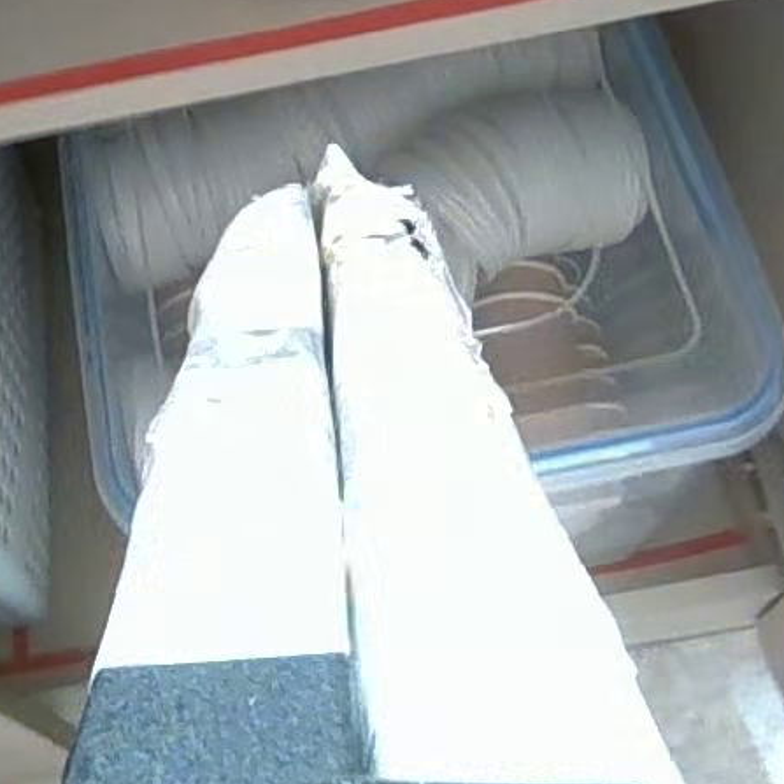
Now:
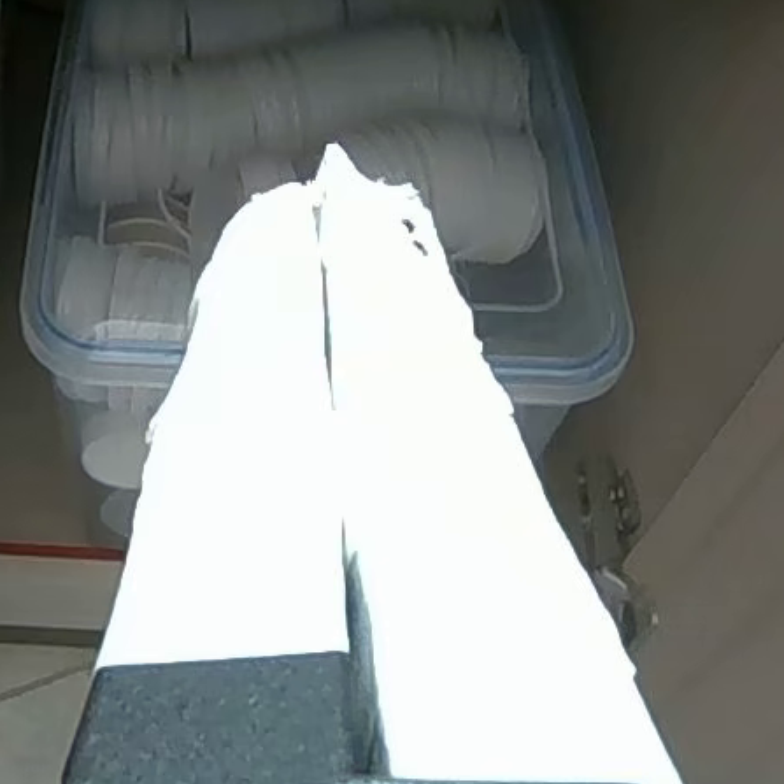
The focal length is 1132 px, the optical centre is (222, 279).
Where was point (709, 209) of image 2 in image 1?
out of view
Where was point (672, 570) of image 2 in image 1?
out of view
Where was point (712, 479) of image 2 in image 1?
out of view
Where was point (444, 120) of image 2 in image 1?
[512, 109]
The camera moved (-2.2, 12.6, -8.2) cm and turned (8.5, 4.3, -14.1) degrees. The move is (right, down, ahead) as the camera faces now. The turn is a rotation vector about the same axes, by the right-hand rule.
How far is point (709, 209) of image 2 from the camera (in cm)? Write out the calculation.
In image 1: out of view, so can't triangulate
Depth ≈ 53.3 cm
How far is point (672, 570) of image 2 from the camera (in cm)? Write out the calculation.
In image 1: out of view, so can't triangulate
Depth ≈ 56.0 cm
